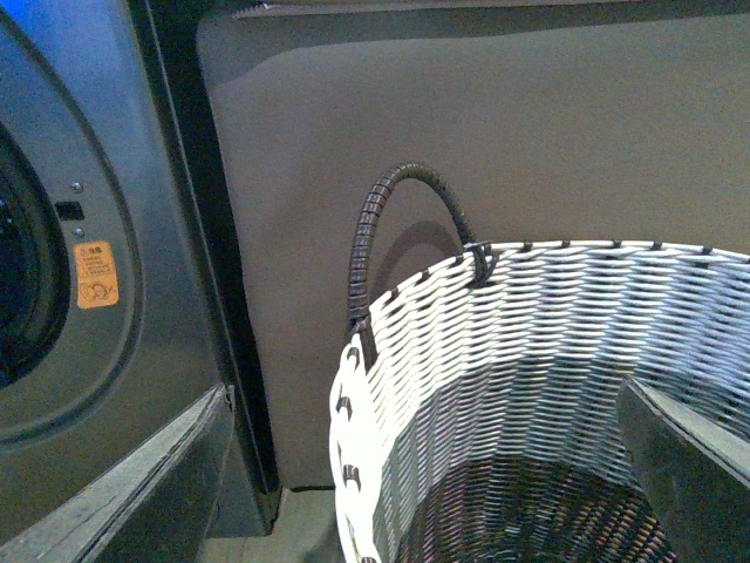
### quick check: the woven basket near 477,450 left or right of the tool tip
right

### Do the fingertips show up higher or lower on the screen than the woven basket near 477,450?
higher

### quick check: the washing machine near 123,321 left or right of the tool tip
left

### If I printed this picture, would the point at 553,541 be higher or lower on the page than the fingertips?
lower

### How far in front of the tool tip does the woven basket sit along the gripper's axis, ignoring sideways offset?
0.264 metres

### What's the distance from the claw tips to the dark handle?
0.220 metres

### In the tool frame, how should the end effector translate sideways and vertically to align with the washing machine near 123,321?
0.238 metres to the left and 0.169 metres down

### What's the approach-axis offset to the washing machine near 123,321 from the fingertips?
0.272 metres

